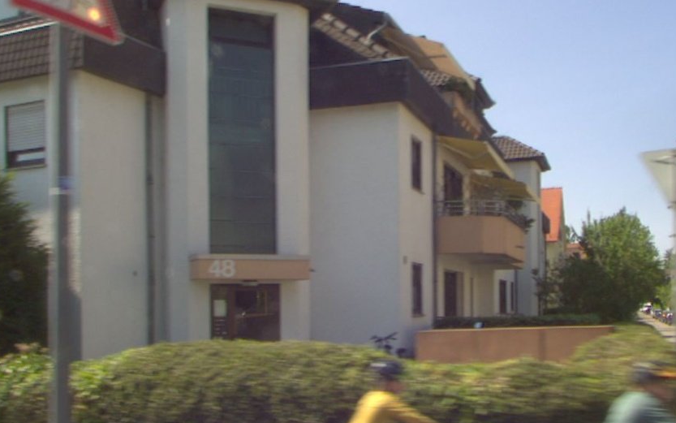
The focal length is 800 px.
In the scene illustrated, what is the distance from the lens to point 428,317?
762 inches

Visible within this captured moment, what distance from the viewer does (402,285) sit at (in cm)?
1720

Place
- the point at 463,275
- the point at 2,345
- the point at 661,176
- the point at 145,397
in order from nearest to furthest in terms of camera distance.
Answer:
the point at 145,397
the point at 661,176
the point at 2,345
the point at 463,275

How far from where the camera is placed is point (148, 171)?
16471 mm

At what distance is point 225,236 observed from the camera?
53.8 ft

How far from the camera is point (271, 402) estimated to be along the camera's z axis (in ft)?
21.0

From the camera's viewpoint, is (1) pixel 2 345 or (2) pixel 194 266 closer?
(1) pixel 2 345

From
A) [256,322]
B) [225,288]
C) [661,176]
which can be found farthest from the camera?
[256,322]

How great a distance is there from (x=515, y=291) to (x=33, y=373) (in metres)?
28.4

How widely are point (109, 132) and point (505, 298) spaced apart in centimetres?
2067

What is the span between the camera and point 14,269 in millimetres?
12304

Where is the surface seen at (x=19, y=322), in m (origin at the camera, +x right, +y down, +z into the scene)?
(-4.88, 1.65, 12.25)

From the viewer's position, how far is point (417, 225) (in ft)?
61.2

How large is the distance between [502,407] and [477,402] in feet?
0.61

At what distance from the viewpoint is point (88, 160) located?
587 inches

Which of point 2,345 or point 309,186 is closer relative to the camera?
point 2,345

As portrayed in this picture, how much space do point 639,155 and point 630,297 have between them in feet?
78.9

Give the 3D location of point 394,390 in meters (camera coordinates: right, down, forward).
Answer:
(0.37, 1.11, 5.04)

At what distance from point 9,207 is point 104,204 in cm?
245

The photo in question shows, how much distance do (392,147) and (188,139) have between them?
4.31 meters

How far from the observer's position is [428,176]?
19.8 metres

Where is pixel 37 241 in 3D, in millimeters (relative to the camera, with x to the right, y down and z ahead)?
(-4996, 500, 13440)
